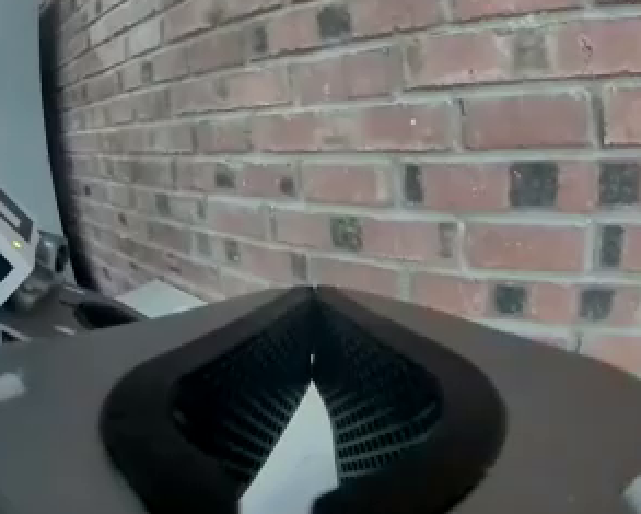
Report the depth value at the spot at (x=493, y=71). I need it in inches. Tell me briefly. The spot at (x=493, y=71) sits about 9.0 inches away.
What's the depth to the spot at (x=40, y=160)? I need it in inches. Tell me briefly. Roughly 25.7 inches from the viewpoint.
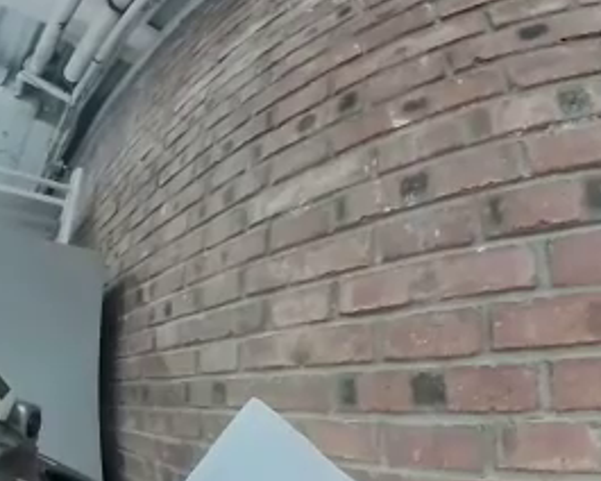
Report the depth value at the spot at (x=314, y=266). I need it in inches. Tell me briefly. The spot at (x=314, y=266) sits about 18.2 inches away.
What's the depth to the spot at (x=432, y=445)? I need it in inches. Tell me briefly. Roughly 11.0 inches from the viewpoint.
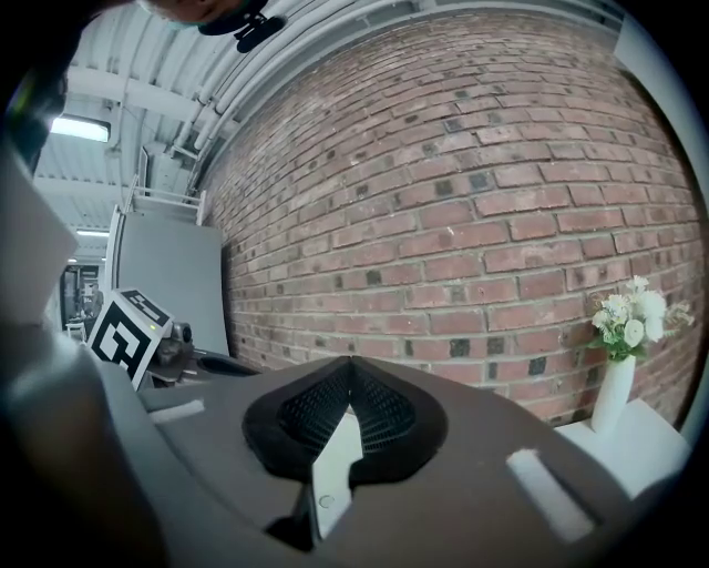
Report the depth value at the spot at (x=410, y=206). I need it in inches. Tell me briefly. The spot at (x=410, y=206) sits about 14.2 inches away.
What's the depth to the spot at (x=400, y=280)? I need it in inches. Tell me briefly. Roughly 14.6 inches from the viewpoint.
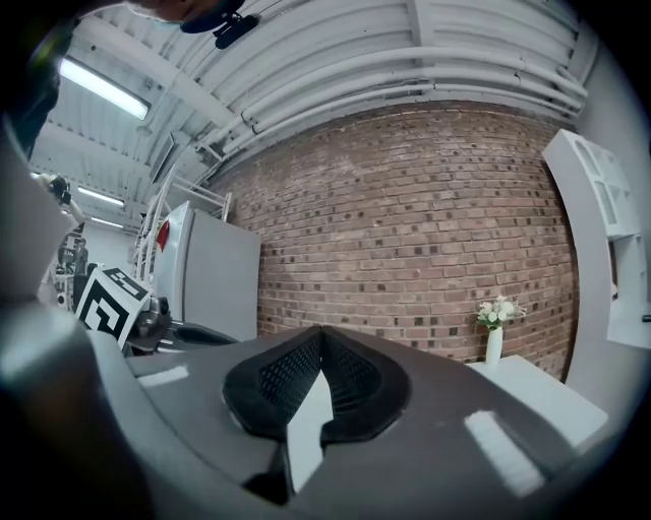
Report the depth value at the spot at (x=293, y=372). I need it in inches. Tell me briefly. The spot at (x=293, y=372) sits about 2.8 inches away.
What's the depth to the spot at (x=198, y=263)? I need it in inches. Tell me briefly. Roughly 23.9 inches from the viewpoint.
